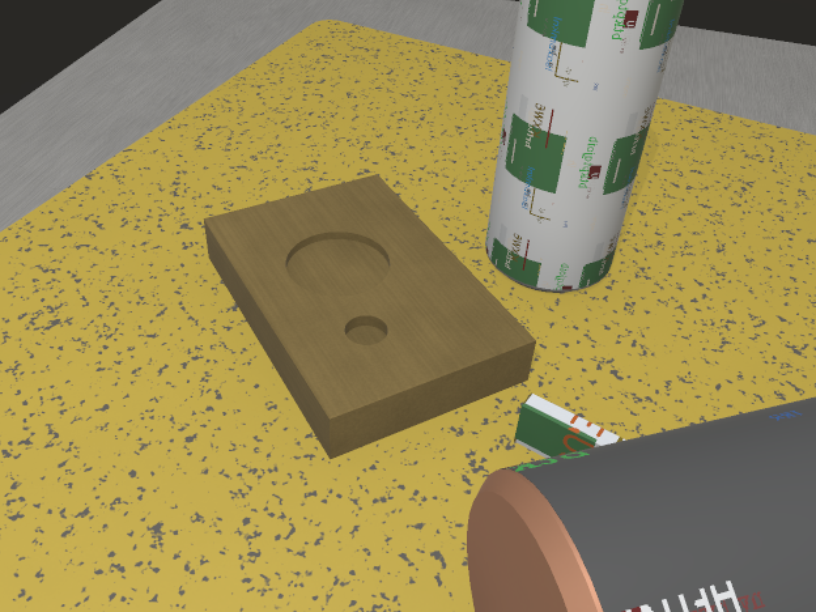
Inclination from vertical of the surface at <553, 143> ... 0 deg
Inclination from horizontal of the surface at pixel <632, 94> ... 90 deg
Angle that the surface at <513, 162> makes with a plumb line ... 0 deg
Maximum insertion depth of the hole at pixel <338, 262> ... 0.4cm
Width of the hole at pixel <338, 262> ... 3.9cm
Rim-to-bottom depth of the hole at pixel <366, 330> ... 0.5cm
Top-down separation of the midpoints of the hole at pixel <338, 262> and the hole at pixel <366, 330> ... 3.8cm
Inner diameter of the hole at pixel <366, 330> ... 1.5cm
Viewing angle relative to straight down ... 49 deg
